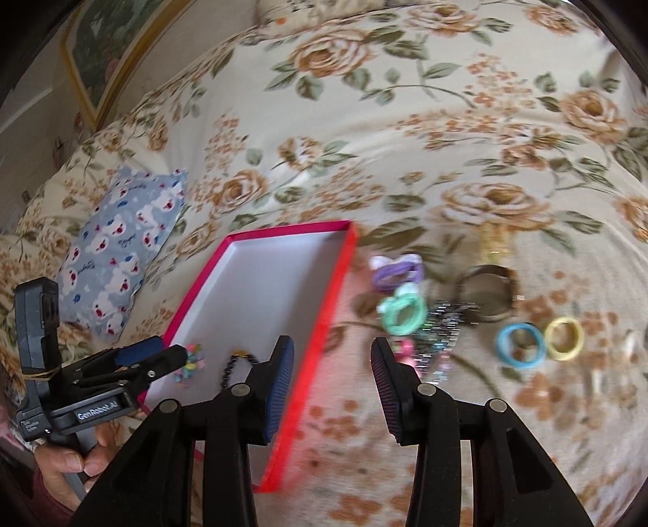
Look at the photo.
**Depth-wise, which is further back, the surface at 271,256 or the surface at 344,87?**
The surface at 344,87.

**Need the farther of the surface at 471,100 and the surface at 413,341 from the camera.**
The surface at 471,100.

**Camera distance of the surface at 255,482? A rough figure will do. Say it as you would aloud.**
Fourteen centimetres.

**How much distance separates the camera from the surface at 357,177? A rough figure will do. Say it as you would aloud.**
Forty-one centimetres.

**how far away is the surface at 489,366 from the camera in this shot
A rough figure will do. Say it as you would aloud.**
Fifteen centimetres.

